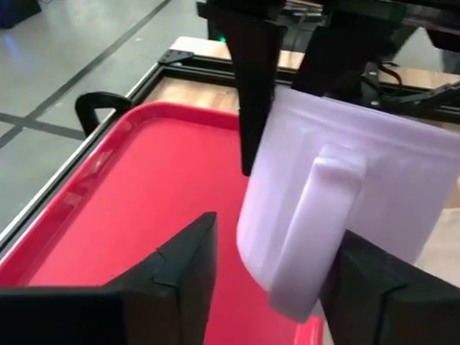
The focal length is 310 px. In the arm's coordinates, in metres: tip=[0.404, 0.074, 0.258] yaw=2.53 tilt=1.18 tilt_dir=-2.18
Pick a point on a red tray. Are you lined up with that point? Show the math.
Red tray: at (157, 175)
Where the gripper would land if it went straight down: (262, 276)
Offset right in the image ≈ -0.131 m
Offset up in the image ≈ 0.272 m
Image right, in the arm's axes = (cos(yaw), sin(yaw)) = (cos(2.53), sin(2.53)) = (-0.819, 0.574)
Image up, in the arm's axes = (-sin(yaw), cos(yaw)) = (-0.574, -0.819)
Move = offset right * image right + offset up * image up = -0.131 * (-0.819, 0.574) + 0.272 * (-0.574, -0.819) = (-0.049, -0.298) m
New position = tip + move = (0.404, 0.074) + (-0.049, -0.298) = (0.355, -0.224) m
Distance to move = sqrt((-0.049)^2 + (-0.298)^2) = 0.302 m
Lined up (within 0.02 m)? 0.302 >= 0.02, so no
